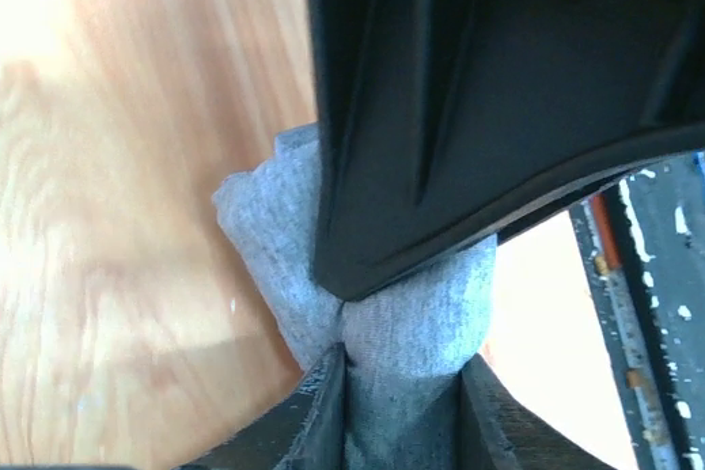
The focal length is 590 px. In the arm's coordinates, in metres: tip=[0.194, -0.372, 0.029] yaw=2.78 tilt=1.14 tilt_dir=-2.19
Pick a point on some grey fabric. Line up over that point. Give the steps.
Grey fabric: at (412, 330)
Spot straight below the gripper: (363, 368)
Gap right in the image: about -0.012 m (as if seen from straight overhead; perspective puts the point's pixel right of the landing spot)
Gap up in the image: about 0.005 m
Image right, in the arm's axes = (cos(yaw), sin(yaw)) = (cos(2.78), sin(2.78)) = (-0.935, 0.354)
Image up, in the arm's axes = (-sin(yaw), cos(yaw)) = (-0.354, -0.935)
Move = gap right * image right + gap up * image up = -0.012 * (-0.935, 0.354) + 0.005 * (-0.354, -0.935) = (0.009, -0.009) m
New position = tip + move = (0.194, -0.372) + (0.009, -0.009) = (0.203, -0.381) m
Distance to move = sqrt(0.009^2 + (-0.009)^2) = 0.013 m
Lined up to begin with (within 0.02 m)? 0.013 < 0.02, so yes
